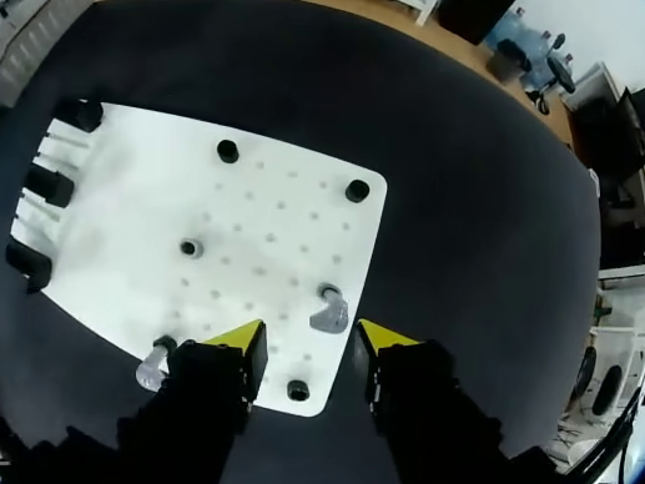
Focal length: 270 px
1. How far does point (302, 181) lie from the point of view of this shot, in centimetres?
15.5 cm
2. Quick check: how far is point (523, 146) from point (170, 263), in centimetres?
32.9 cm
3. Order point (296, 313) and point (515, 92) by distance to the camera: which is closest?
point (296, 313)
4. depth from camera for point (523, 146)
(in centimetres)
20.5 cm
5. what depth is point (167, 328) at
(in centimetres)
13.2 cm
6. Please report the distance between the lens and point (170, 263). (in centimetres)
13.7 cm
